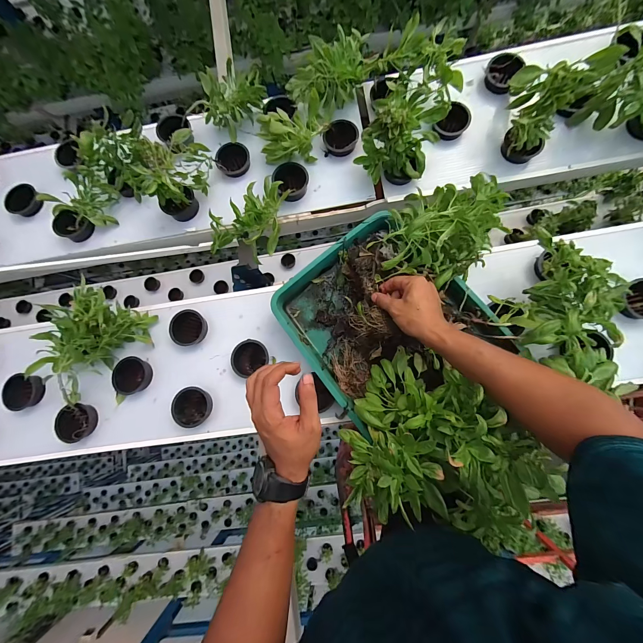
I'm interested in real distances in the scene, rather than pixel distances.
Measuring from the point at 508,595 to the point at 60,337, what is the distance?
75.5 cm

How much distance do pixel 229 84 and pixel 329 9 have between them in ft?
4.57

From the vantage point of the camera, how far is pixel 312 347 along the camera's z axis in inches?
22.23

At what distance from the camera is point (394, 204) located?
1.976 ft

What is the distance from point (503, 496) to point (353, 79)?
2.554 feet

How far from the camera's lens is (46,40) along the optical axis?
137.3cm

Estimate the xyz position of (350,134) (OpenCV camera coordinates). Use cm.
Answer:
(6.2, -40.5, 62.0)

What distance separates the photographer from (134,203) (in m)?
0.65

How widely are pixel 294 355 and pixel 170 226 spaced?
404 mm

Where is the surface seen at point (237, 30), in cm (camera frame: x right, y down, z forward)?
(-44.3, -153.2, 150.7)

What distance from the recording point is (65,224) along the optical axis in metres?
0.63

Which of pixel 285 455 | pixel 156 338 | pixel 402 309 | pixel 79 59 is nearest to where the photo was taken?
pixel 285 455

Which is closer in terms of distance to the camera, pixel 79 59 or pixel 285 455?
pixel 285 455

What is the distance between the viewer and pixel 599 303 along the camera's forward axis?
0.45 m

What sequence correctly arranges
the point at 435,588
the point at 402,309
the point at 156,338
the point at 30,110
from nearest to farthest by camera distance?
the point at 435,588 → the point at 402,309 → the point at 156,338 → the point at 30,110

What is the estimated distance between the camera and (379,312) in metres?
0.47

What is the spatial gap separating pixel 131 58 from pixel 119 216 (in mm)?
1441

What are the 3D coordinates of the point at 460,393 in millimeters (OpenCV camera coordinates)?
(205, 106, 422)

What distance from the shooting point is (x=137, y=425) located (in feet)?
1.98

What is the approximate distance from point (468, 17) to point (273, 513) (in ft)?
7.52

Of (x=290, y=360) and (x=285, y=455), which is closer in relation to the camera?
(x=285, y=455)

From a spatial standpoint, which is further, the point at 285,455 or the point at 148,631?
the point at 148,631

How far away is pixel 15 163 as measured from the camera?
2.253ft
